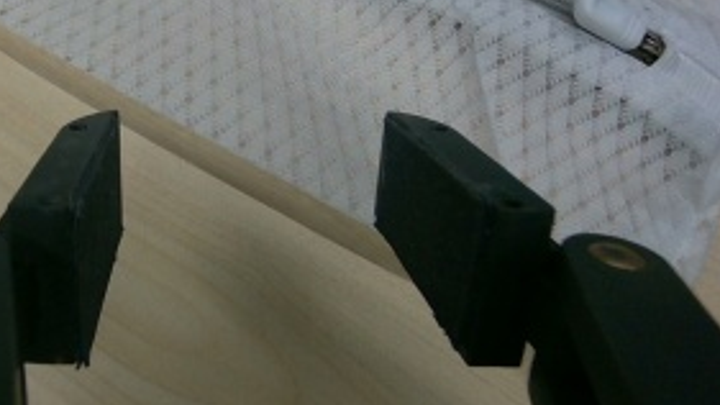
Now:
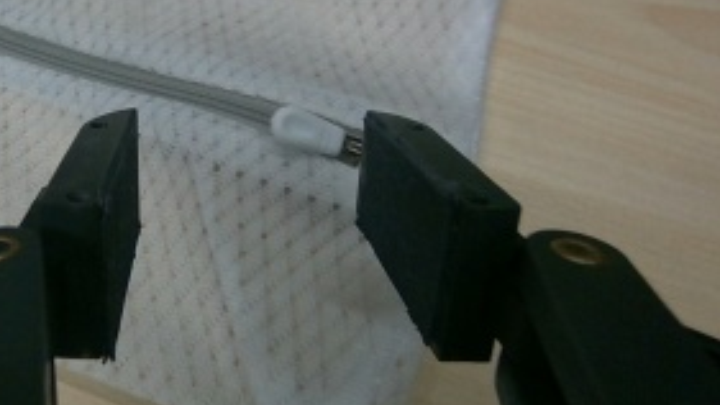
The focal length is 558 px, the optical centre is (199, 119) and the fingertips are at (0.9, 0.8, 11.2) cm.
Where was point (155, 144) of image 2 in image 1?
[422, 7]
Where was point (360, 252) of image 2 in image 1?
[639, 150]
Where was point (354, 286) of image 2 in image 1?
[634, 181]
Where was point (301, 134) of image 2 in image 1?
[609, 16]
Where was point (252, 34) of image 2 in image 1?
out of view
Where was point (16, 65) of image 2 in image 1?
out of view
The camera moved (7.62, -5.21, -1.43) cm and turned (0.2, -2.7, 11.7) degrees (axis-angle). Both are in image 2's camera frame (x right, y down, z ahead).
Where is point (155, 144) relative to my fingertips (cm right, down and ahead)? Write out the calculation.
Same point in image 1: (422, 7)
Lens distortion: small
Corrected for the turn = (422, 7) rotated by (-0.2, 2.7, -11.7) degrees = (425, -39)
Disparity in x = 425 − 155 = 270 px
Pixels from centre = 425 − 199 = 226 px
Depth = (focal length × move right − pixels from centre × move ahead) ÷ disparity = (558 × 7.62 − 226 × (-1.43)) ÷ 270 = (4251.96 − (-323.18)) ÷ 270 = 4575.14 ÷ 270 = 16.9 cm
Right of the camera = (x − centre x) × depth ÷ focal length = (155 − 199) × 16.9 ÷ 558 = -1.3 cm
Down from the camera = (y − centre y) × depth ÷ focal length = (144 − 119) × 16.9 ÷ 558 = 0.8 cm
Offset = (right, down, depth) − fingertips = (-1.3, 0.8, 16.9) − (0.9, 0.8, 11.2) = (-2.2, 0.0, 5.7) cm
Would the fingertips close on that exact spot? no
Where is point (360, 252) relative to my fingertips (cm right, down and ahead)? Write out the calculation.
Same point in image 1: (639, 150)
Lens distortion: small
Corrected for the turn = (639, 150) rotated by (-0.2, 2.7, -11.7) degrees = (680, 57)
Disparity in x = 680 − 360 = 320 px
Pixels from centre = 680 − 199 = 481 px
Depth = (focal length × move right − pixels from centre × move ahead) ÷ disparity = (558 × 7.62 − 481 × (-1.43)) ÷ 320 = (4251.96 − (-687.83)) ÷ 320 = 4939.79 ÷ 320 = 15.4 cm
Right of the camera = (x − centre x) × depth ÷ focal length = (360 − 199) × 15.4 ÷ 558 = 4.4 cm
Down from the camera = (y − centre y) × depth ÷ focal length = (252 − 119) × 15.4 ÷ 558 = 3.7 cm
Offset = (right, down, depth) − fingertips = (4.4, 3.7, 15.4) − (0.9, 0.8, 11.2) = (3.5, 2.9, 4.2) cm
Would the fingertips close on that exact spot? no
